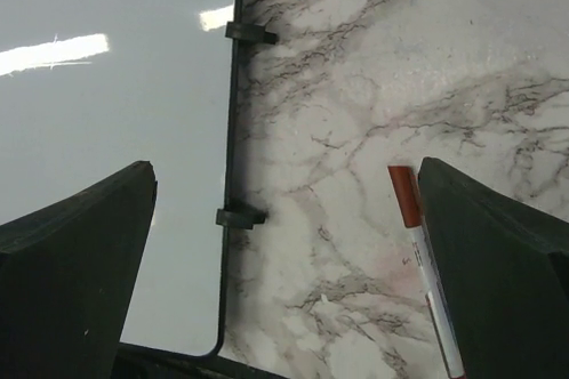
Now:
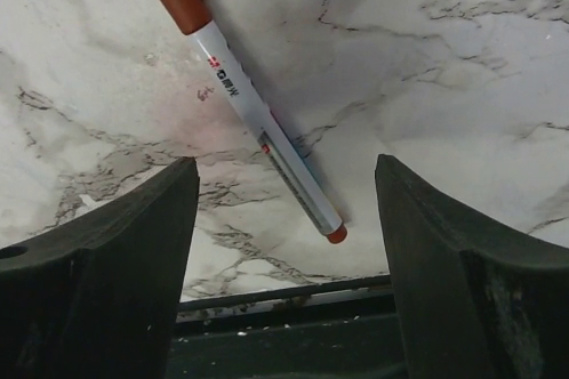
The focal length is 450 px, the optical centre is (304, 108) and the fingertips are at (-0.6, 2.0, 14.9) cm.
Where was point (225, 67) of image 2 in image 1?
[420, 250]
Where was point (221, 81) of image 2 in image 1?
[416, 256]
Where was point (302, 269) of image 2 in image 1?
out of view
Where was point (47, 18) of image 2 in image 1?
[347, 199]
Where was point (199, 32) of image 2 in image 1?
[413, 228]
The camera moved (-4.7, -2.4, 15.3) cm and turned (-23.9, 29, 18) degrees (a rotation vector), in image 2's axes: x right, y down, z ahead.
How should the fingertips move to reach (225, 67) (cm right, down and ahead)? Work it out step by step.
In image 1: (420, 250)
Lens distortion: small
With the camera's turn undone = (420, 250) rotated by (23.9, -29, -18) degrees = (195, 51)
Disparity in x = 195 - 225 = -30 px
Pixels from centre = 195 - 304 = -109 px
Depth = (focal length * move right - pixels from centre * move ahead) / disparity = (450 * (-4.7) - (-109) * 15.3) / (-30) = (-2115 - (-1667.7)) / (-30) = -447.3 / (-30) = 14.9 cm
Right of the camera = (x - centre x) * depth / focal length = (225 - 304) * 14.9 / 450 = -2.6 cm
Down from the camera = (y - centre y) * depth / focal length = (67 - 108) * 14.9 / 450 = -1.4 cm
Offset = (right, down, depth) - fingertips = (-2.6, -1.4, 14.9) - (-0.6, 2.0, 14.9) = (-2.0, -3.4, 0.0) cm
Between the fingers? no
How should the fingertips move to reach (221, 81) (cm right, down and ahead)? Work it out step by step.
In image 1: (416, 256)
Lens distortion: small
With the camera's turn undone = (416, 256) rotated by (23.9, -29, -18) degrees = (193, 58)
Disparity in x = 193 - 221 = -28 px
Pixels from centre = 193 - 304 = -111 px
Depth = (focal length * move right - pixels from centre * move ahead) / disparity = (450 * (-4.7) - (-111) * 15.3) / (-28) = (-2115 - (-1698.3)) / (-28) = -416.7 / (-28) = 14.9 cm
Right of the camera = (x - centre x) * depth / focal length = (221 - 304) * 14.9 / 450 = -2.7 cm
Down from the camera = (y - centre y) * depth / focal length = (81 - 108) * 14.9 / 450 = -0.9 cm
Offset = (right, down, depth) - fingertips = (-2.7, -0.9, 14.9) - (-0.6, 2.0, 14.9) = (-2.1, -2.9, 0.0) cm
Between the fingers? no
